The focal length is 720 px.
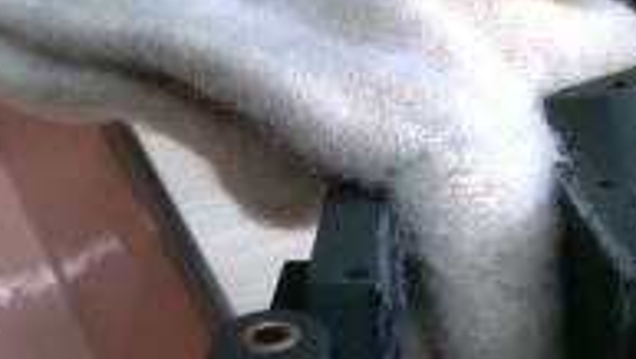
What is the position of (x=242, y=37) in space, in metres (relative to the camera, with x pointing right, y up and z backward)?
(-0.009, 0.018, -0.094)

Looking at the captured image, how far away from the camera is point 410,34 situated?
11.9 cm

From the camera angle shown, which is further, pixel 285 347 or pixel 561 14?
pixel 561 14

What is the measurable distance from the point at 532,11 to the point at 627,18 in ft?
0.08

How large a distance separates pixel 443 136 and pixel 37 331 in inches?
9.15

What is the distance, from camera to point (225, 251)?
335mm

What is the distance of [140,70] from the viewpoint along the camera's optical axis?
0.11 meters

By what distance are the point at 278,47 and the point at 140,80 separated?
0.097 ft

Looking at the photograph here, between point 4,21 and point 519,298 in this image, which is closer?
point 519,298

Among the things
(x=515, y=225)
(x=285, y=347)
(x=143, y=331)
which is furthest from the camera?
(x=143, y=331)

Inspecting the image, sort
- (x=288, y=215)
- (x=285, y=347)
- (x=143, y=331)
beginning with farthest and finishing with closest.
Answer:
(x=143, y=331) > (x=288, y=215) > (x=285, y=347)

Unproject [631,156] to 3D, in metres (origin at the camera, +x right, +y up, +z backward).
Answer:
(0.054, 0.004, -0.118)

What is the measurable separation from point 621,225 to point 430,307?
0.03 metres

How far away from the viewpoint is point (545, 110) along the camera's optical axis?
0.12 metres

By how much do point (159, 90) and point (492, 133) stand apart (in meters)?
0.05

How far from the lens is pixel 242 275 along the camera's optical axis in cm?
33.3

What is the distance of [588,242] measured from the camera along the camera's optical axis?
0.08 meters

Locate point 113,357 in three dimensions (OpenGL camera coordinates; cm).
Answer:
(-7.4, -6.6, -27.5)

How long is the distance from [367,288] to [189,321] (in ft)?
0.55

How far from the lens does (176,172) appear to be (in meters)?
0.35

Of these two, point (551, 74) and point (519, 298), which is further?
point (551, 74)

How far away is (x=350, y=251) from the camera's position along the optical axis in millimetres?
78

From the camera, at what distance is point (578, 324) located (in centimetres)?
8.2
